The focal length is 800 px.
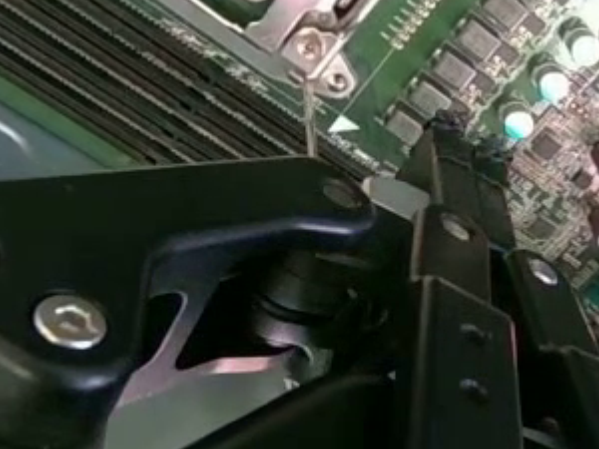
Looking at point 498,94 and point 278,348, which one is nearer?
point 278,348

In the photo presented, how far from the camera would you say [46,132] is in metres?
0.23

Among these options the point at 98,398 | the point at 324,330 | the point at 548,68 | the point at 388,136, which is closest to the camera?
the point at 98,398

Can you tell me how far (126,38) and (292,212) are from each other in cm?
13.3

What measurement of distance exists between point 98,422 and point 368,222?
4.9 cm

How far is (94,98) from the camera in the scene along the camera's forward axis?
0.23m

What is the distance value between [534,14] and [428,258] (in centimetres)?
11.9

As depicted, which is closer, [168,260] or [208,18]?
[168,260]

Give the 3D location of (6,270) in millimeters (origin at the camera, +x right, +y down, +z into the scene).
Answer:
(-27, 4, 77)

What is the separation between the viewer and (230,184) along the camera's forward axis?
104mm

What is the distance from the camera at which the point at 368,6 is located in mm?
200

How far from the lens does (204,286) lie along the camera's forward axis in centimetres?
9.9

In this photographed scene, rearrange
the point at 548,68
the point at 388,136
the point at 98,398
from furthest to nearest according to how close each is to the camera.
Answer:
the point at 388,136 → the point at 548,68 → the point at 98,398

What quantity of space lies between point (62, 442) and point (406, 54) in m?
0.16

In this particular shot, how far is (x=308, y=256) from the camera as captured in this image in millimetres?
107

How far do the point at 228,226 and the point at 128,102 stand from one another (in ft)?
0.46

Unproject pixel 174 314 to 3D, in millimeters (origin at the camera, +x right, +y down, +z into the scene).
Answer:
(-15, 11, 98)

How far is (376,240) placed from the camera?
0.378 feet

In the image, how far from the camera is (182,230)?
92mm

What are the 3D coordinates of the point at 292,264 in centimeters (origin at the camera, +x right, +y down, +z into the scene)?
(-0.1, 0.5, 10.7)

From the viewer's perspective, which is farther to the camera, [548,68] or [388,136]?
[388,136]

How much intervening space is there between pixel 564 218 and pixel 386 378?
0.16 m

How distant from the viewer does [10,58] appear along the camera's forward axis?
0.22 meters
